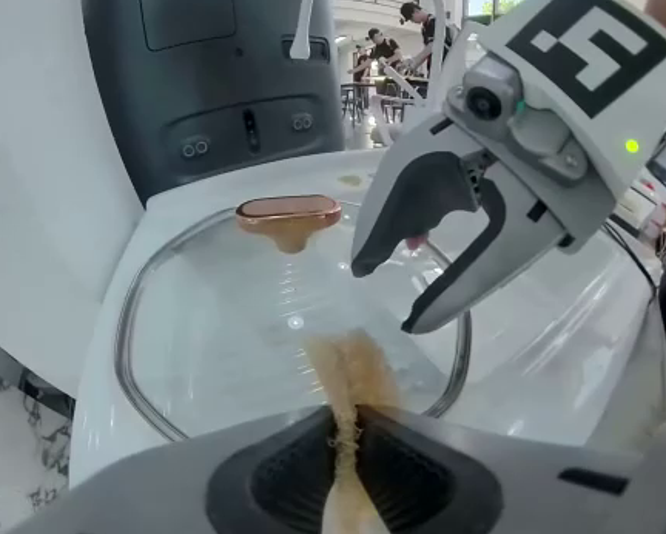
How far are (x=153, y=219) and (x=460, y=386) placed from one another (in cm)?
39.4

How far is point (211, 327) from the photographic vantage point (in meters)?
0.20

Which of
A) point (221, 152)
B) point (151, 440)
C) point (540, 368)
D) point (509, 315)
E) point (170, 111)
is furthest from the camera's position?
point (221, 152)

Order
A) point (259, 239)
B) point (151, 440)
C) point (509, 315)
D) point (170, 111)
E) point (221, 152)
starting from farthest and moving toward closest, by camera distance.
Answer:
point (221, 152) > point (170, 111) > point (259, 239) > point (509, 315) > point (151, 440)

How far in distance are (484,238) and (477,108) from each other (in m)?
0.06

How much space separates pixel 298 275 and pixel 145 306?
15.4cm

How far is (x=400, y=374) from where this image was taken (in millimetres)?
154

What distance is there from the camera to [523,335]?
0.15m

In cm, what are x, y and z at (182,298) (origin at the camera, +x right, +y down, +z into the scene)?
(-14.8, 2.9, 20.4)

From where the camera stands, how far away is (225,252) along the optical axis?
267mm

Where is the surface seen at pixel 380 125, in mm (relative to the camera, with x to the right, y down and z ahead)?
(209, -651, 971)

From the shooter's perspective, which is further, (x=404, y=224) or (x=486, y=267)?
(x=404, y=224)

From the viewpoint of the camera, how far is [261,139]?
1.496 ft

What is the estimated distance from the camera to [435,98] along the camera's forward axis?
317mm

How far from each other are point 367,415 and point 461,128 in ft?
0.51

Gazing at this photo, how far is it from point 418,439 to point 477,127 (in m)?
0.14

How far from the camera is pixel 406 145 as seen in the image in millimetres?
132

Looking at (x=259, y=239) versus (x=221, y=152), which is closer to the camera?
(x=259, y=239)

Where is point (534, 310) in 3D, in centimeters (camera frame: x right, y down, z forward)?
(19.2, 3.9, 17.4)

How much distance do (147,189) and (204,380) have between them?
0.43 m

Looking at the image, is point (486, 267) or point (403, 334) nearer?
point (486, 267)

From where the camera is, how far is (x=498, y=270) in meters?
0.10

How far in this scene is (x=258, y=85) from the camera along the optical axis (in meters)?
0.39
